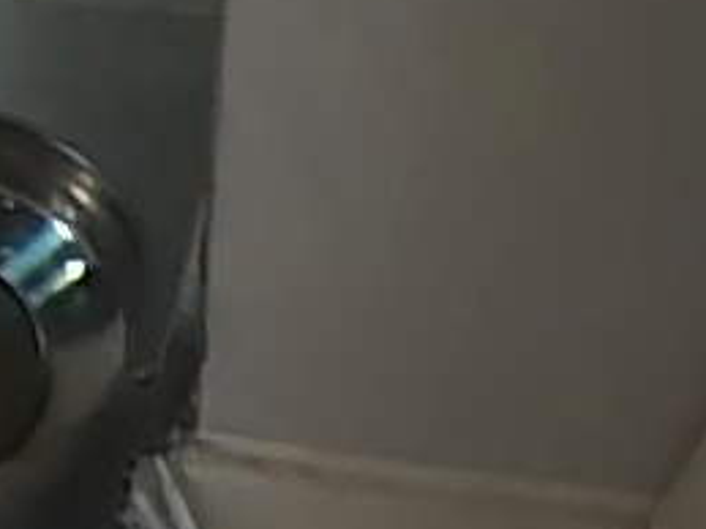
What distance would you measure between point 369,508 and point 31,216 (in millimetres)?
244

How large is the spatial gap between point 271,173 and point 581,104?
137mm

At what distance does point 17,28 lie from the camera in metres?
1.14

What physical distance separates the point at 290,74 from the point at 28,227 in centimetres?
17.7

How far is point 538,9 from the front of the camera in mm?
714

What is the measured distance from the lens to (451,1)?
2.363 feet

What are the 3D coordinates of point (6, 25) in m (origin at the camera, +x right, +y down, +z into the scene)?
(-0.234, -0.162, 1.138)

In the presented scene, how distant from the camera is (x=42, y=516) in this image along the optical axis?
759 millimetres

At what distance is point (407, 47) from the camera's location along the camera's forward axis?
0.72 meters

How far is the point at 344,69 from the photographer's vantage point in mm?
739

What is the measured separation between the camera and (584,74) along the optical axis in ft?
2.38

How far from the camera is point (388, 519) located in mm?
709

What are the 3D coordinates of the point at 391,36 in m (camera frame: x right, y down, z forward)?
(0.015, -0.096, 0.726)

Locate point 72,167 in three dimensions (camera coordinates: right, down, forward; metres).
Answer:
(-0.133, -0.046, 0.796)

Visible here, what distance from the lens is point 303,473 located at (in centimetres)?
70.1
